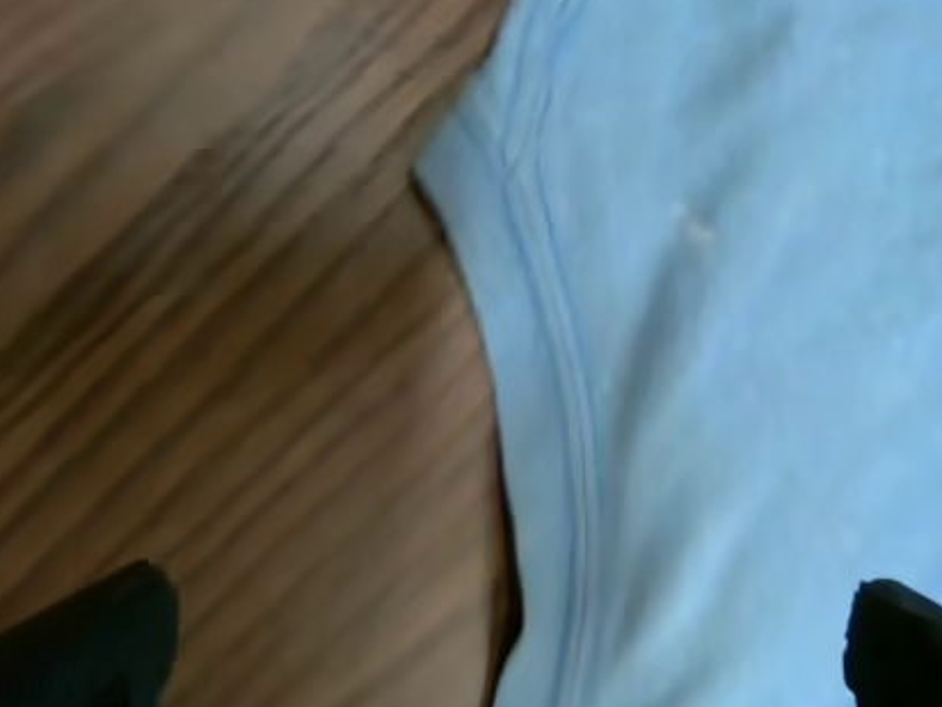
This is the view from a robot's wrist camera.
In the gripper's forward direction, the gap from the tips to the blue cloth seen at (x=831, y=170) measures 10.2 cm.
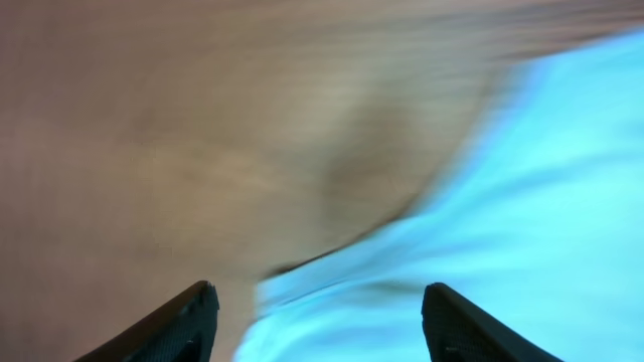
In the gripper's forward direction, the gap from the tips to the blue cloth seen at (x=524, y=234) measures 7.9 cm.
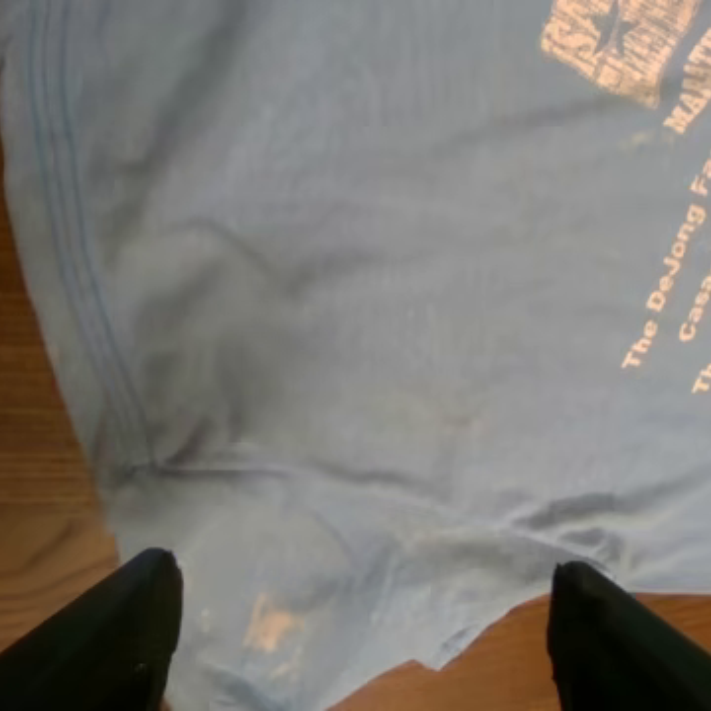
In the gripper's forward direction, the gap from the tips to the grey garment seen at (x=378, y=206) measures 14.7 cm.
